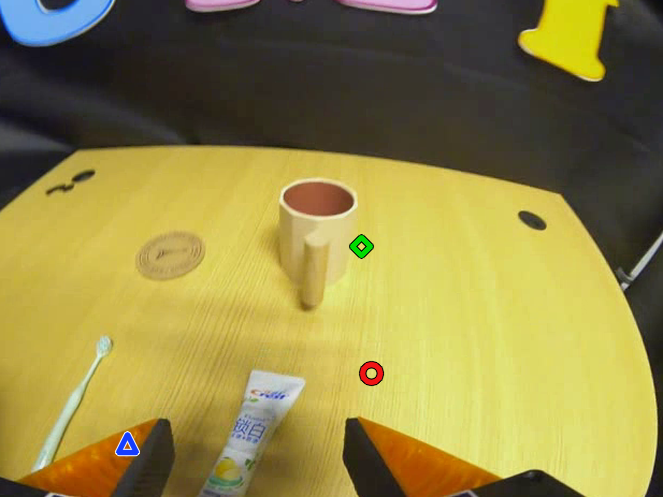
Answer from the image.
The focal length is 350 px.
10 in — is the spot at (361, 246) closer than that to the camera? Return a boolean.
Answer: False
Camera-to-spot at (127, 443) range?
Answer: The depth at the spot at (127, 443) is 3.7 in.
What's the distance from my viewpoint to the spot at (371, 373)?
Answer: The z-distance from the camera to the spot at (371, 373) is 11.6 in.
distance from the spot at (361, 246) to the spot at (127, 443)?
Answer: A string stretched from the spot at (361, 246) to the spot at (127, 443) would measure 14.7 in.
